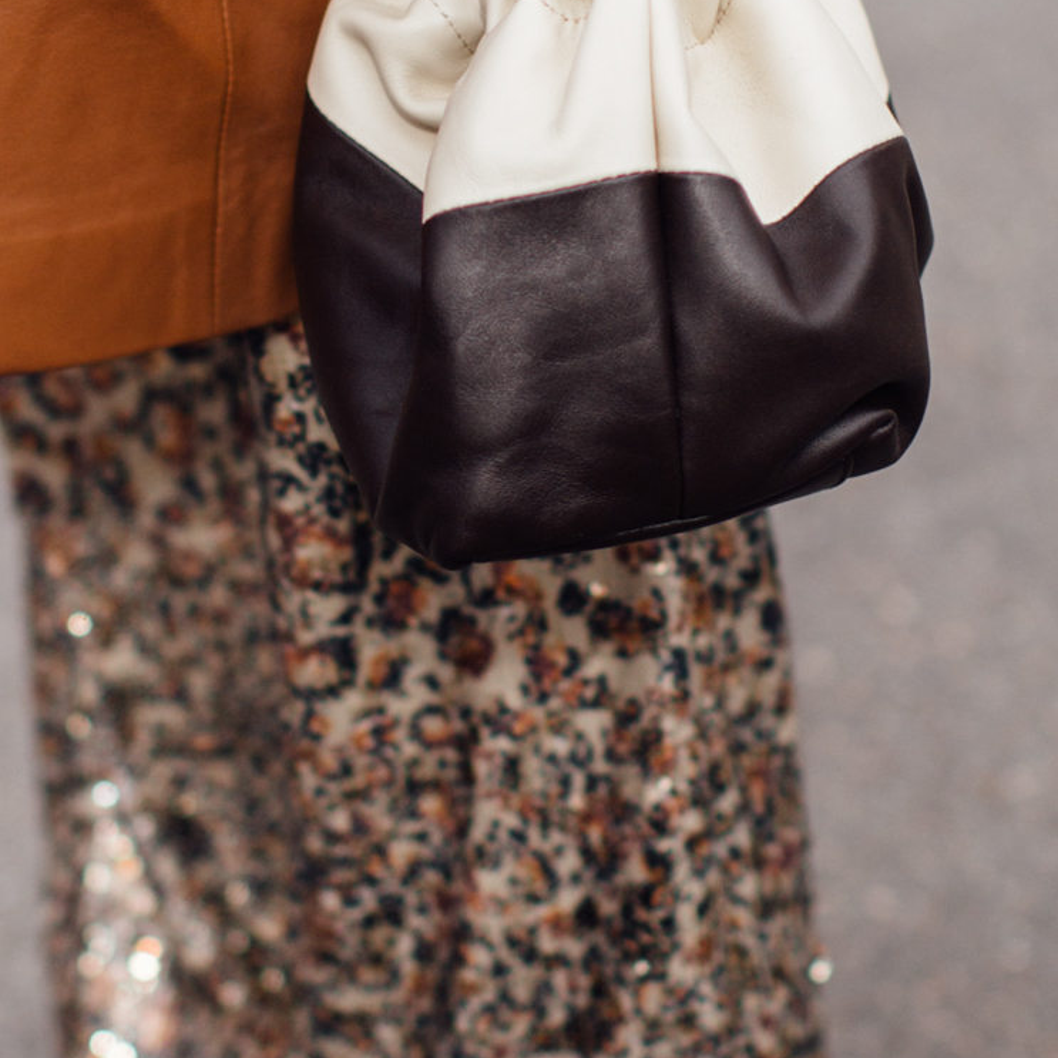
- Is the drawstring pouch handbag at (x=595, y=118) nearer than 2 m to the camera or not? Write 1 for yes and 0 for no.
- 1
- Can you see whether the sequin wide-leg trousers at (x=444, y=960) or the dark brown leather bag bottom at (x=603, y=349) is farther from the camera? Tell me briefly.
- The sequin wide-leg trousers.
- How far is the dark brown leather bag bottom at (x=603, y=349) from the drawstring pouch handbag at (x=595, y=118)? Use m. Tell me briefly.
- About 0.07 m apart.
